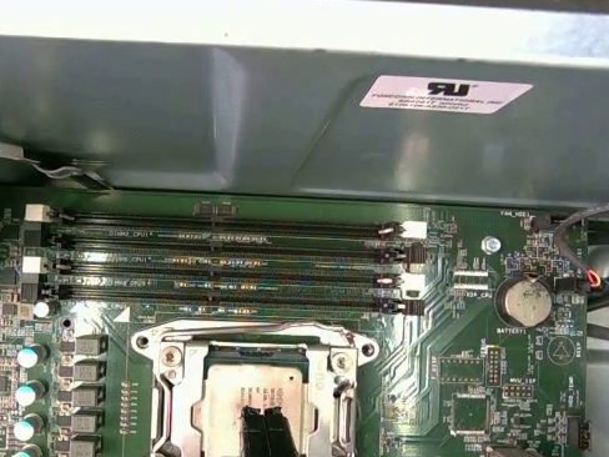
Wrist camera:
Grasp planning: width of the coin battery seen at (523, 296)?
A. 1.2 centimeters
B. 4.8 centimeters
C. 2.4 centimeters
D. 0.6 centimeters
C
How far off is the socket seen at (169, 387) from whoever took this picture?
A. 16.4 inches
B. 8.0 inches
B
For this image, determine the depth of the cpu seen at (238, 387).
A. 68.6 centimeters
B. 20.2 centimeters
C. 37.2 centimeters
B
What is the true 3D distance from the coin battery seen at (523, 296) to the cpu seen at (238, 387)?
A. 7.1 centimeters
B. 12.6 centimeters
B
